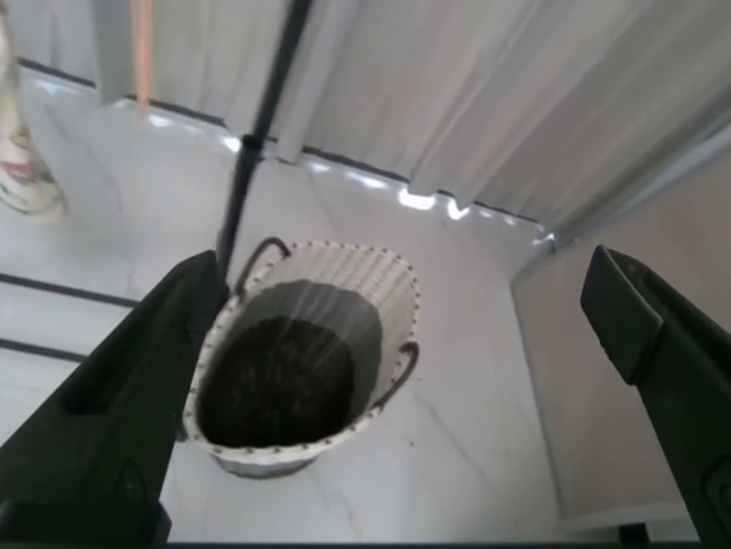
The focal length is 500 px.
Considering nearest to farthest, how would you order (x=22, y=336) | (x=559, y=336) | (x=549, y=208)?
(x=22, y=336) → (x=559, y=336) → (x=549, y=208)

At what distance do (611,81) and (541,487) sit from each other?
1.169m

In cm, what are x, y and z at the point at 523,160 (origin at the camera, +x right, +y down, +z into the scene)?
(53.0, -38.4, 166.3)

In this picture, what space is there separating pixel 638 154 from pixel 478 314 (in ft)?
2.397

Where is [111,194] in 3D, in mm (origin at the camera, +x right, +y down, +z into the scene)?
(-686, -217, 1325)

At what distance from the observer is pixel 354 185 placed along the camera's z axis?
1.689 m

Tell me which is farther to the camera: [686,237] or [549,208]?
[549,208]

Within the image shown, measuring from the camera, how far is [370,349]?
3.673ft

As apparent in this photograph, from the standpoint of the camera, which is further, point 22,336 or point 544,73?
point 544,73

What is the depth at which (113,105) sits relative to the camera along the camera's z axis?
57.54 inches

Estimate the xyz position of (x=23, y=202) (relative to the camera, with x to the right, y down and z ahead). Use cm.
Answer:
(-43.9, -9.3, 62.5)

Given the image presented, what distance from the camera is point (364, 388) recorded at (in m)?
1.066

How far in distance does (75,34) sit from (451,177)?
1207mm

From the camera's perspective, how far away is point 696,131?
4.810ft

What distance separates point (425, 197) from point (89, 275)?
3.617 feet

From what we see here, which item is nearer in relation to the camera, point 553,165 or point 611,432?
point 611,432

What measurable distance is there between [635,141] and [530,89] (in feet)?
1.422

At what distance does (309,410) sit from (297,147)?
2.691 feet

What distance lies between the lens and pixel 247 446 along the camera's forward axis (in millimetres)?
1123

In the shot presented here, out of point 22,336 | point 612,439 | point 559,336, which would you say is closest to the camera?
point 22,336

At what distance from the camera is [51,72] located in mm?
1410

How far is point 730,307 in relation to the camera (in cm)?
111.9

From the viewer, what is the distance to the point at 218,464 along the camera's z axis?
1099 millimetres
